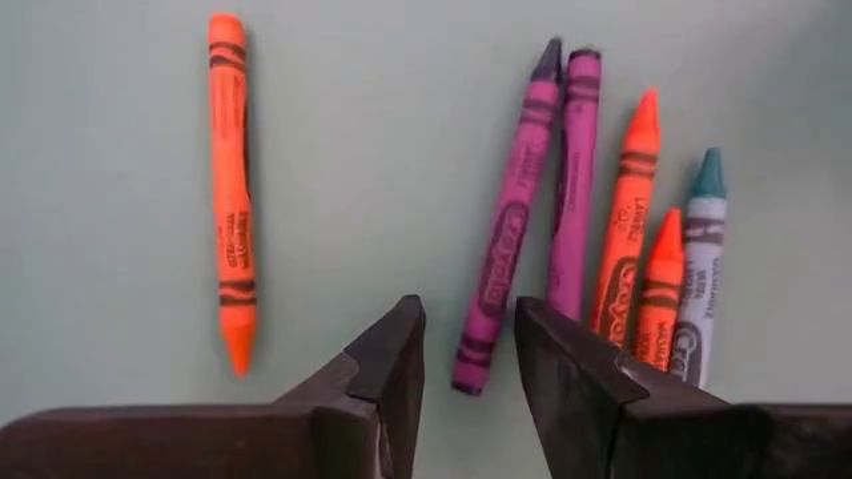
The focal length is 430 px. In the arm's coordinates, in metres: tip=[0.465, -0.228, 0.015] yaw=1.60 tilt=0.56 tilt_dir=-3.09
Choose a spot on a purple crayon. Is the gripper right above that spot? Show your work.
Purple crayon: at (507, 228)
Going straight down, the gripper lands at: (470, 317)
Gap right in the picture ≈ 0.010 m
Gap up in the picture ≈ 0.022 m
Picture right, in the arm's axes = (cos(yaw), sin(yaw)) = (cos(1.60), sin(1.60)) = (-0.029, 1.000)
Picture up, in the arm's axes = (-sin(yaw), cos(yaw)) = (-1.000, -0.029)
Move = gap right * picture right + gap up * picture up = 0.010 * (-0.029, 1.000) + 0.022 * (-1.000, -0.029) = (-0.022, 0.009) m
New position = tip + move = (0.465, -0.228) + (-0.022, 0.009) = (0.443, -0.219) m
Length of the move = sqrt((-0.022)^2 + 0.009^2) = 0.024 m
Lined up (within 0.02 m)? 0.024 >= 0.02, so no
